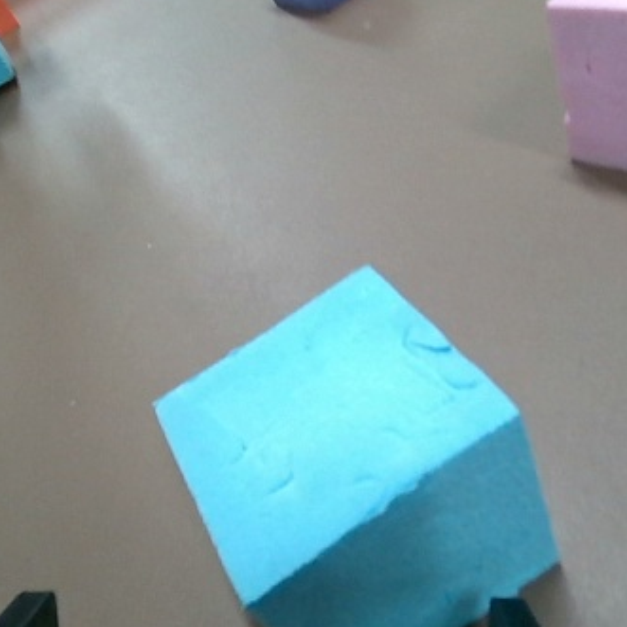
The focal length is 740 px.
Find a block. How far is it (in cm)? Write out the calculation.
Location: (353, 476)
Edges: (226, 573), (500, 390)
Apparent size = sqrt((500 - 226)^2 + (573 - 390)^2) = 329 px
Actual size ≈ 6.2 cm
Depth = focal length * actual size / apparent size = 740 * 6.2 / 329 = 13.9 cm
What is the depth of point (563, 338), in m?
0.222
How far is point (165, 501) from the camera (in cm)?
23.5
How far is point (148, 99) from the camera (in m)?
0.446
